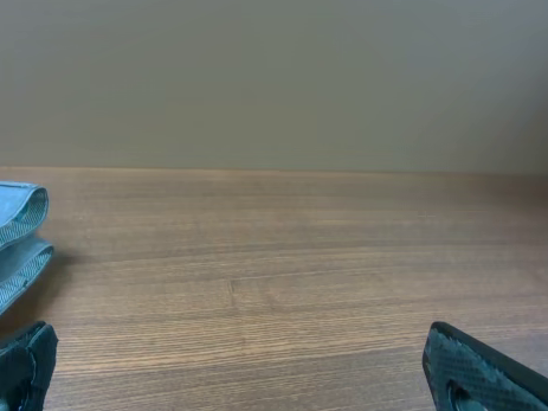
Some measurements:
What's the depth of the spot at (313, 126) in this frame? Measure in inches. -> The depth of the spot at (313, 126) is 25.2 inches.
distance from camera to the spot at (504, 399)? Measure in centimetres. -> Measured from the camera, the spot at (504, 399) is 7.1 centimetres away.
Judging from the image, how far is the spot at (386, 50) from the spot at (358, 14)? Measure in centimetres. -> From the spot at (386, 50) to the spot at (358, 14) it is 7.5 centimetres.
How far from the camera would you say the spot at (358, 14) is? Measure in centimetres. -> The camera sees the spot at (358, 14) at a depth of 56.7 centimetres.
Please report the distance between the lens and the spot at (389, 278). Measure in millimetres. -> Seen from the camera, the spot at (389, 278) lies at a depth of 435 millimetres.
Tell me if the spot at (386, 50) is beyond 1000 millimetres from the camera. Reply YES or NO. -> NO
